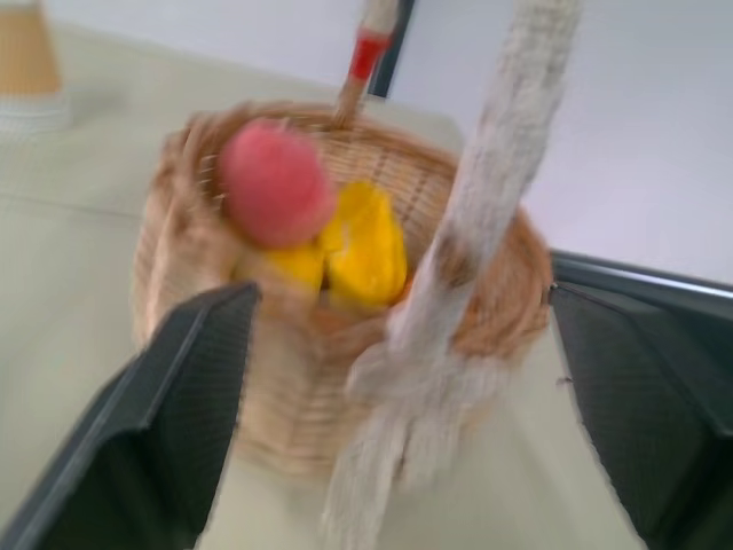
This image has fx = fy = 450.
<question>distance camera the point at [466, 207]
(A) 21.0 cm
(B) 9.6 cm</question>
<answer>B</answer>
<question>Work out which of the point at [394, 177] and the point at [661, 490] is closer to the camera.
(A) the point at [661, 490]
(B) the point at [394, 177]</question>
<answer>A</answer>
<question>I want to know how far the point at [556, 28] is from the camera.
(A) 4.1 cm
(B) 8.3 cm</question>
<answer>B</answer>
<question>please estimate depth for the point at [630, 347]
(A) 12.2 cm
(B) 7.2 cm</question>
<answer>B</answer>
<question>Which one is deeper in the image, the point at [184, 336] or the point at [280, 160]?
(A) the point at [184, 336]
(B) the point at [280, 160]</question>
<answer>B</answer>
<question>what is distance between the point at [394, 177] and the point at [466, 207]
(A) 23.0 cm
(B) 10.6 cm</question>
<answer>A</answer>
